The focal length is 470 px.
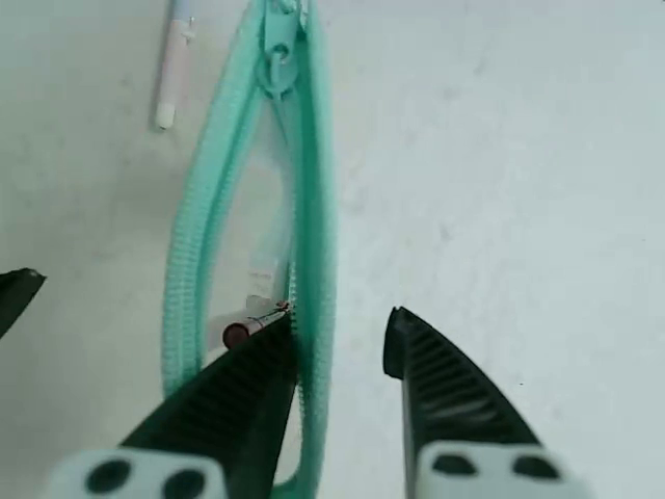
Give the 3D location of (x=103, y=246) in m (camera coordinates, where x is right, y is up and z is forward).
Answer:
(-0.149, 0.002, 0.293)

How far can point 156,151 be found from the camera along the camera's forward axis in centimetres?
30.2

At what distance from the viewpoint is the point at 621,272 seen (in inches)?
13.42

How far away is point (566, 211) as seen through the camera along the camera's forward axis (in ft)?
1.112

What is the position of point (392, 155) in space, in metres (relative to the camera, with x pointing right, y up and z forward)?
(0.034, 0.065, 0.324)

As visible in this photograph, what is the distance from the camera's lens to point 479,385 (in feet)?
0.404

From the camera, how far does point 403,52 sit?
1.088 ft

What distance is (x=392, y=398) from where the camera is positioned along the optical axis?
30.9 centimetres

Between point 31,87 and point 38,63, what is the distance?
1.6 cm

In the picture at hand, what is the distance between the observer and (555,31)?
0.350 m

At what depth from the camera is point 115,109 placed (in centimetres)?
30.1

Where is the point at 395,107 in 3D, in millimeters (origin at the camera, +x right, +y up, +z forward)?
(37, 99, 327)

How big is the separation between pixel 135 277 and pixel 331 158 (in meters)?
0.147

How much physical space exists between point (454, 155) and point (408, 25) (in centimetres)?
9.8

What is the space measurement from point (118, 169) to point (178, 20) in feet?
0.352

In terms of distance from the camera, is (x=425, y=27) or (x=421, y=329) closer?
(x=421, y=329)

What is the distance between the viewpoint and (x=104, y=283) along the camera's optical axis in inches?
11.44

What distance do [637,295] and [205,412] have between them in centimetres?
34.8

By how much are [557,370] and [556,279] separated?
63mm

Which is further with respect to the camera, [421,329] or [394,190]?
[394,190]

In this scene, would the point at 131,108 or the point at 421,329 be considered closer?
the point at 421,329
